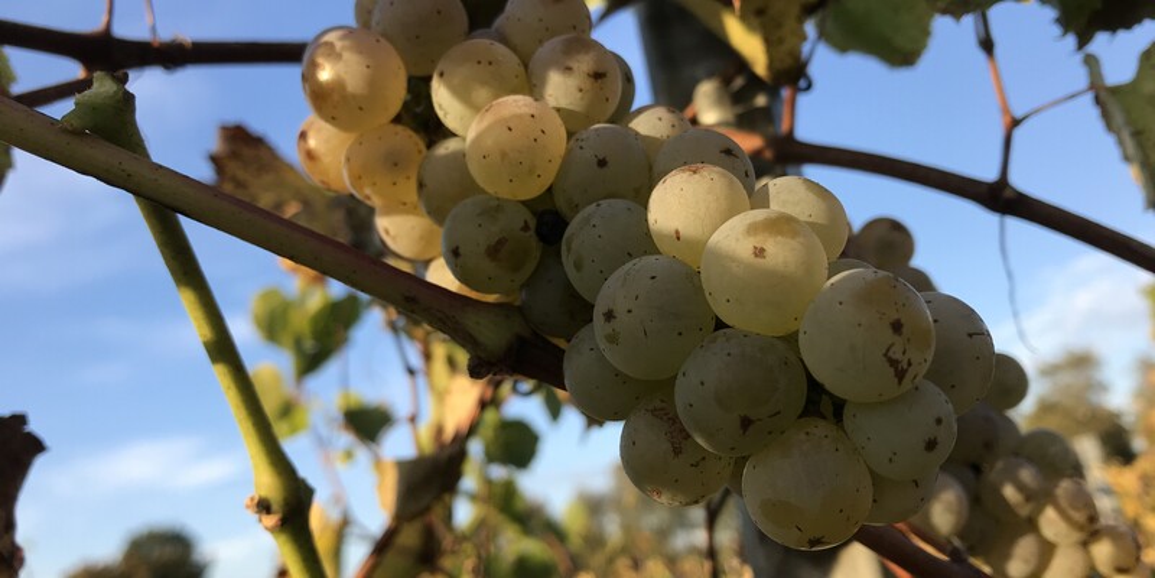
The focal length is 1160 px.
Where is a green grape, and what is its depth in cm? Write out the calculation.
Location: (739, 390)
Edges: (682, 421), (800, 360)
Size in the image = sqrt((800 - 682)^2 + (421 - 360)^2) = 133 px
True size: about 1.5 cm
Distance = focal length * true size / size in the image = 1160 * 1.5 / 133 = 13.1 cm
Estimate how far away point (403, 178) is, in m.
0.173
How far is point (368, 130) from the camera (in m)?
0.174
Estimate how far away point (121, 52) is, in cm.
19.4
